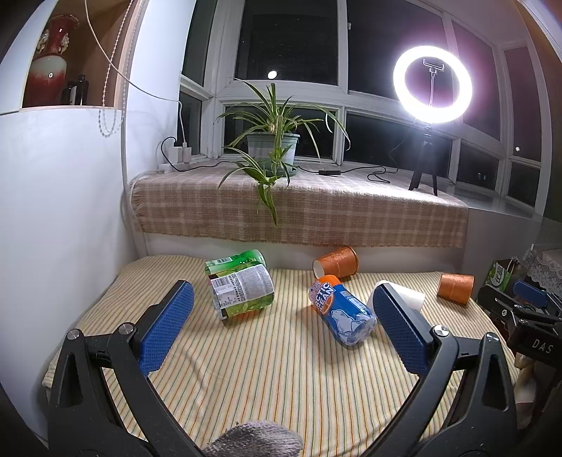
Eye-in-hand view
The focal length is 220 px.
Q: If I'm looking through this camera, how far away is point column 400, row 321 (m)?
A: 0.08 meters
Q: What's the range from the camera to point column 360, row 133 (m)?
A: 1.12 meters
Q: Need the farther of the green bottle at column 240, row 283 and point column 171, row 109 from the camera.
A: point column 171, row 109
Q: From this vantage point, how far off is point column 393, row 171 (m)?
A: 1.13 meters
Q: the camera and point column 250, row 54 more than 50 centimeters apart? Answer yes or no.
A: yes
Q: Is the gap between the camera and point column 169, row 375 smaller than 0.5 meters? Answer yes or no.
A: yes
